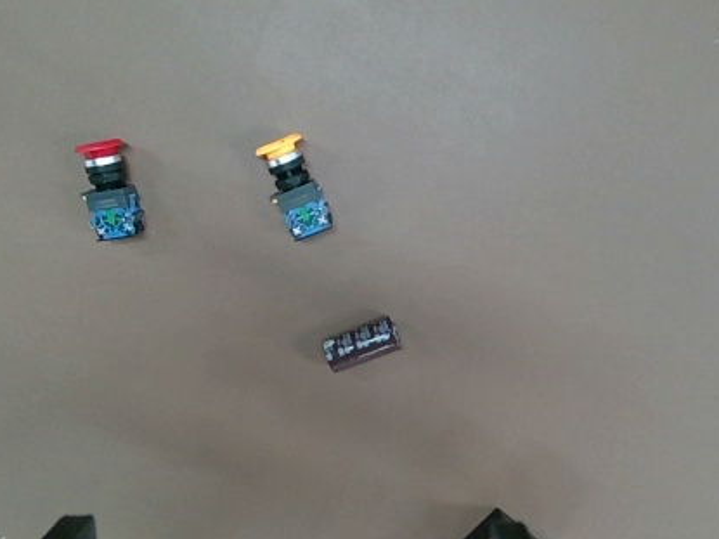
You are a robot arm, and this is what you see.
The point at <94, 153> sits 520 mm from the camera.
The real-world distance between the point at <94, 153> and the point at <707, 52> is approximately 483 mm.
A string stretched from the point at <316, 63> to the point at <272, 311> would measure 205 mm.
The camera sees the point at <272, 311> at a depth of 572 mm.
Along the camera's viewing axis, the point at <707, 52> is 528 mm out.
